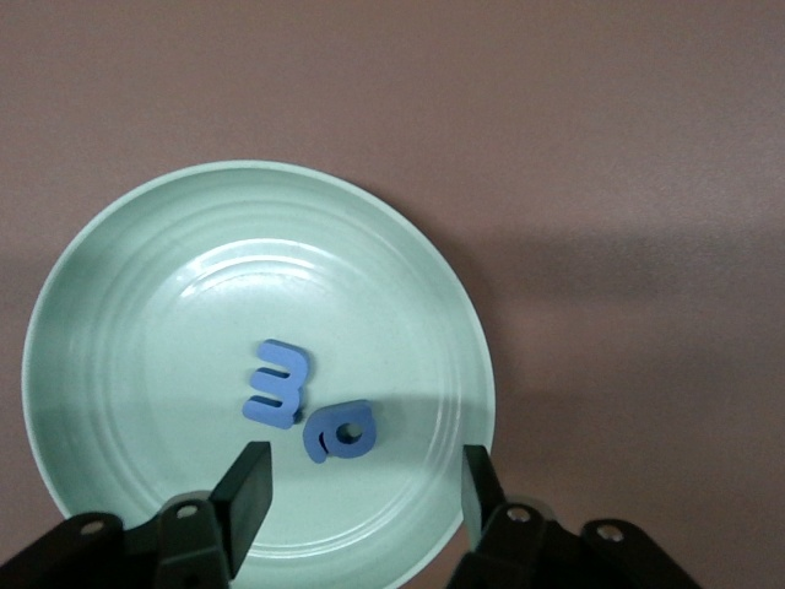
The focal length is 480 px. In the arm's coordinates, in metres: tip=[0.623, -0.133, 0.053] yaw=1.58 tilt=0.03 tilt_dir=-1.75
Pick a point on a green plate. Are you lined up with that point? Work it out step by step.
Green plate: at (225, 257)
Where the gripper would land: (377, 430)
Error right in the picture ~ -0.066 m
Error up in the picture ~ 0.079 m
Picture right, in the arm's axes = (cos(yaw), sin(yaw)) = (cos(1.58), sin(1.58)) = (-0.009, 1.000)
Picture up, in the arm's axes = (-sin(yaw), cos(yaw)) = (-1.000, -0.009)
Move = error right * picture right + error up * picture up = -0.066 * (-0.009, 1.000) + 0.079 * (-1.000, -0.009) = (-0.078, -0.067) m
Goal = tip + move = (0.623, -0.133) + (-0.078, -0.067) = (0.545, -0.200) m
Length of the move = sqrt((-0.078)**2 + (-0.067)**2) = 0.103 m
Lined up (within 0.02 m)? 0.103 >= 0.02, so no
